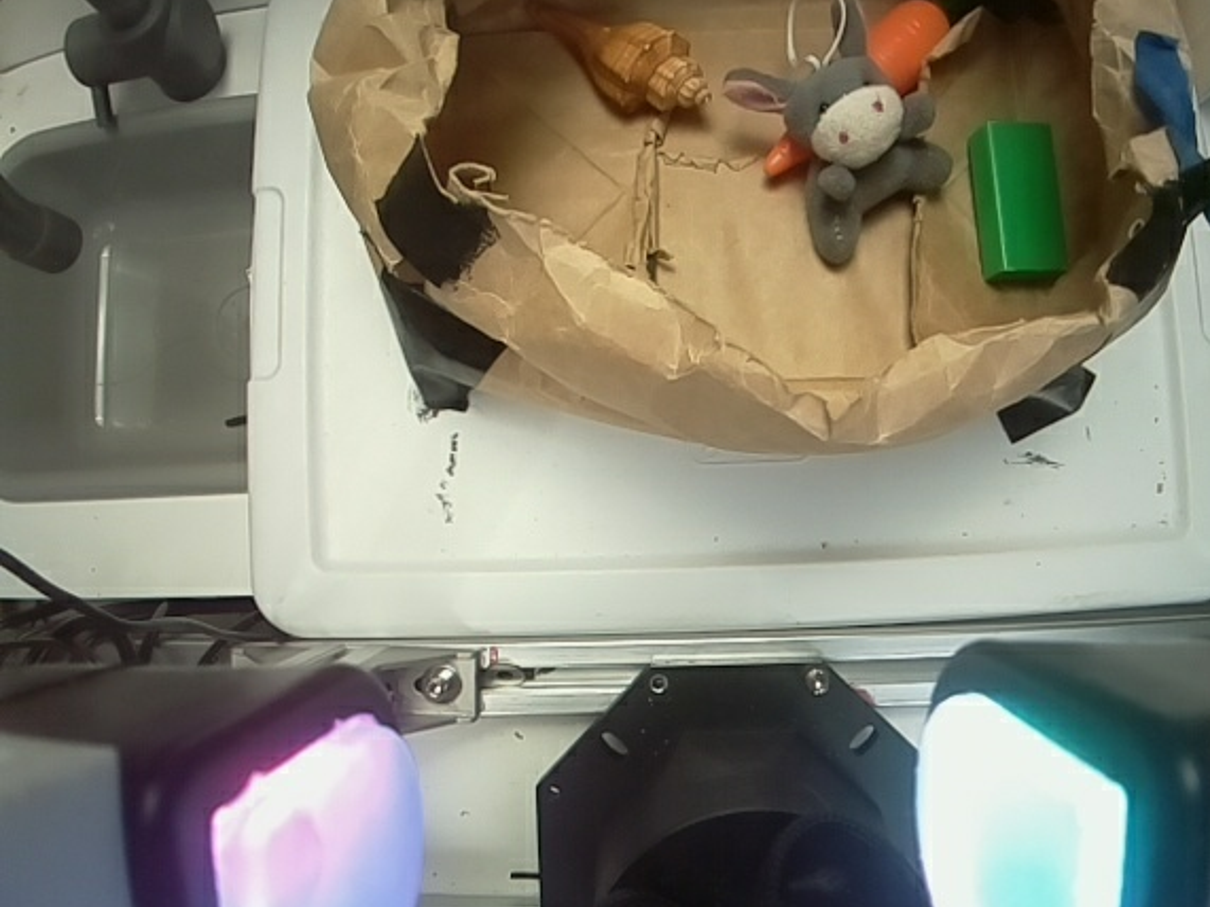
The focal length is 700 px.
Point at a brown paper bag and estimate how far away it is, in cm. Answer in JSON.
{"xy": [636, 335], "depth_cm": 16.0}
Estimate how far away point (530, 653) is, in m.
0.274
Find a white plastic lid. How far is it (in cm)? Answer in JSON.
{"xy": [740, 526], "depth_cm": 27.5}
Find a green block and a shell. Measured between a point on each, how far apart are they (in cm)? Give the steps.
Green block: pixel (1016, 202), depth ≈ 26.2 cm
Shell: pixel (624, 62), depth ≈ 26.0 cm
Gap across the image ≈ 16.0 cm
Depth gap = 26.2 - 26.0 = 0.2 cm
Straight-line distance = √(gap across the image² + depth gap²) = √(16.0² + 0.2²) = 16.0 cm
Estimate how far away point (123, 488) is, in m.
0.304
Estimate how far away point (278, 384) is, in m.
0.283
